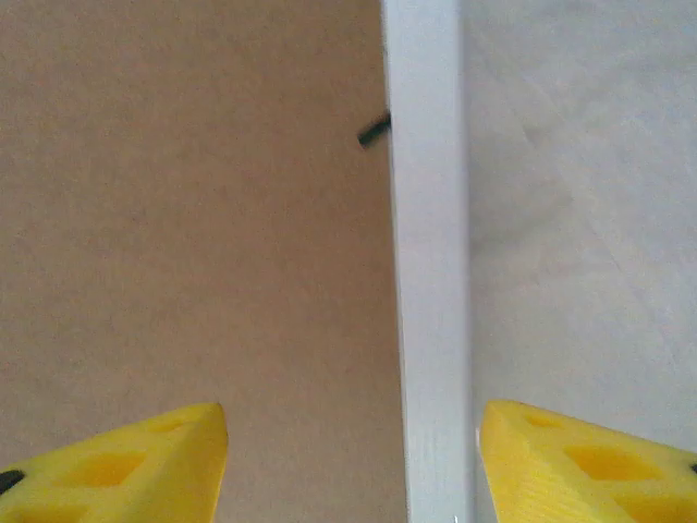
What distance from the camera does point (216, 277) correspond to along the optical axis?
17.3cm

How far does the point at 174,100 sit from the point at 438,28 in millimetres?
100

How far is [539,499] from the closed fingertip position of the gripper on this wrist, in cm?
3.9

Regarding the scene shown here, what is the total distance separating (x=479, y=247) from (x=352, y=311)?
50 mm

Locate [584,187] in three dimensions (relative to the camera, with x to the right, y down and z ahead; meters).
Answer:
(0.071, -0.022, 0.125)

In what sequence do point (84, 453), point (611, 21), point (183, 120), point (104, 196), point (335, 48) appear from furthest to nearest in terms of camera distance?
point (104, 196) > point (183, 120) > point (335, 48) > point (611, 21) > point (84, 453)

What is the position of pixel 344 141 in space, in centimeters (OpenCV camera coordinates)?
(0.0, -4.1, 14.5)

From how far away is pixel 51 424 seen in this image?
228mm

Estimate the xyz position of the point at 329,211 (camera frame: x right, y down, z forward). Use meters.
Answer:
(-0.005, -0.018, 0.152)

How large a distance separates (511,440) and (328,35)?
0.423ft

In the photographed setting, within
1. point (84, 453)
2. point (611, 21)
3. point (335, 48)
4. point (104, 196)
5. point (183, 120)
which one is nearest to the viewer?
point (84, 453)

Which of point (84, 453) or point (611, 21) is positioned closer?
point (84, 453)

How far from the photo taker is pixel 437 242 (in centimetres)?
13.7

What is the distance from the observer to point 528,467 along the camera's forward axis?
0.071m

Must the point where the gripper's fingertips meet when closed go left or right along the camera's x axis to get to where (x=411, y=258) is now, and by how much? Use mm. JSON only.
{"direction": "right", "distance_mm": 21}

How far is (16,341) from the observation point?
223 mm

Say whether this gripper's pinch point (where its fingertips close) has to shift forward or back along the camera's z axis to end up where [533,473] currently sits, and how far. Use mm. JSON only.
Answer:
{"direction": "back", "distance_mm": 24}

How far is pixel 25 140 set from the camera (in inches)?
7.58

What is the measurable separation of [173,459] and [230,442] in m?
0.132

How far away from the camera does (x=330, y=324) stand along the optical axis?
16.1cm

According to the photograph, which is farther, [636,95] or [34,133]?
[34,133]

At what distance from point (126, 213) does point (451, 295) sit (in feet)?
0.453

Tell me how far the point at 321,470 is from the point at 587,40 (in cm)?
17.6

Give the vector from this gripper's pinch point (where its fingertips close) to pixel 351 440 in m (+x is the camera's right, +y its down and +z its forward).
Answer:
(0.002, 0.035, 0.075)

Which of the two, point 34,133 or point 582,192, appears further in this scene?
point 34,133

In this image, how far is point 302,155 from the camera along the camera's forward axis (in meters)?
0.151

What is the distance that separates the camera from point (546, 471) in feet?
0.213
